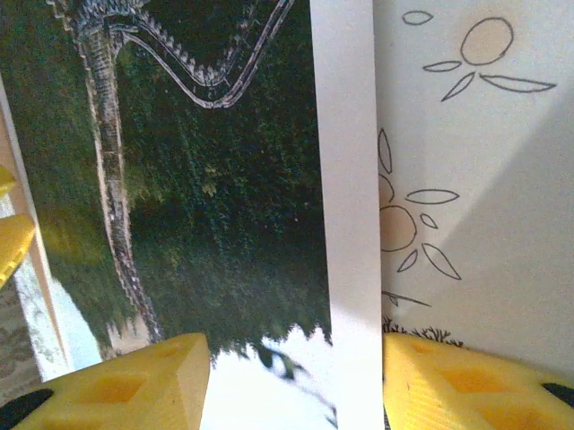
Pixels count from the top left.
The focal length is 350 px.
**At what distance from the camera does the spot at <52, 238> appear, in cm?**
approximately 25.2 centimeters

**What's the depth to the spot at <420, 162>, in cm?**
approximately 7.5 centimeters

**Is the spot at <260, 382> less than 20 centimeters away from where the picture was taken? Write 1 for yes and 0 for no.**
1

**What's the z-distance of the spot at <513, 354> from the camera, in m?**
approximately 0.072 meters

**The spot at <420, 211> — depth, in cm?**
approximately 7.8 centimeters

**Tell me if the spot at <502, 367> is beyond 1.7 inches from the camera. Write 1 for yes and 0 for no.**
1

